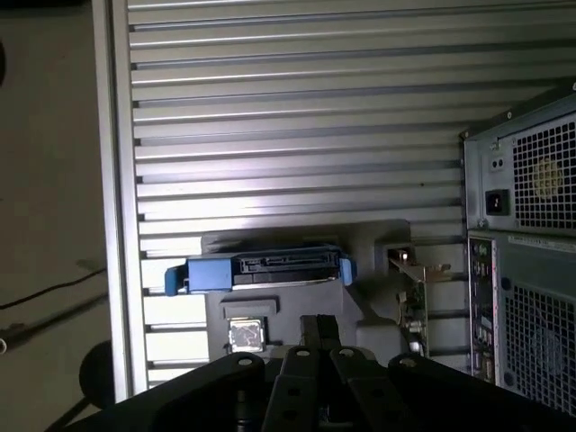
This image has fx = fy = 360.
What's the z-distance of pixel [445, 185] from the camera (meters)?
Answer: 0.368
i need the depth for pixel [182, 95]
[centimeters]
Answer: 37.0
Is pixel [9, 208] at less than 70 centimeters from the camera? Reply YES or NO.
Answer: NO.
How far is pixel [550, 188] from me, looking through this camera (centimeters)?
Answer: 26.0
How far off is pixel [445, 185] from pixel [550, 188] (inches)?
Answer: 4.5
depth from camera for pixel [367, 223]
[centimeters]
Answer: 36.5
